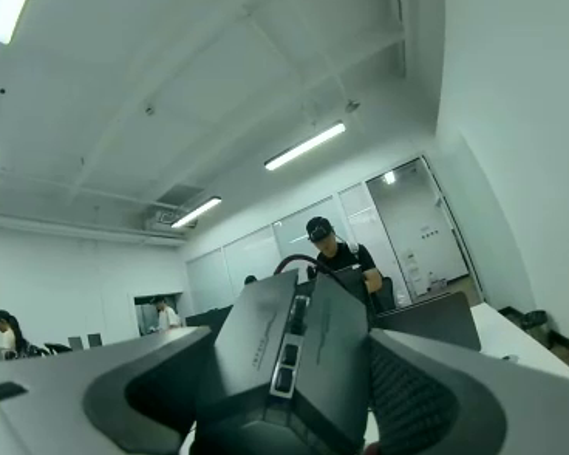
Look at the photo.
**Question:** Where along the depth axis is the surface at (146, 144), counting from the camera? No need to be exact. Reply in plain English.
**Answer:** Looking through the camera, the surface at (146, 144) is about 3.04 meters away.

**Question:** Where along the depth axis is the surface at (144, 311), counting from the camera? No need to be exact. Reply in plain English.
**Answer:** Looking through the camera, the surface at (144, 311) is about 4.44 meters away.

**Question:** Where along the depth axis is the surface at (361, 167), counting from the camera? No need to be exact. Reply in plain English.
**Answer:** Looking through the camera, the surface at (361, 167) is about 3.17 meters away.

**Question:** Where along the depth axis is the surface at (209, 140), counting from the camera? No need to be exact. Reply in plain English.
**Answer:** Looking through the camera, the surface at (209, 140) is about 3.27 meters away.

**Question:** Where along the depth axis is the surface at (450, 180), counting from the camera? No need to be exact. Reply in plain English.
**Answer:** Looking through the camera, the surface at (450, 180) is about 2.58 meters away.

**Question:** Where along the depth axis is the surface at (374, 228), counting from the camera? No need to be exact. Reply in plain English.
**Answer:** Looking through the camera, the surface at (374, 228) is about 3.04 meters away.

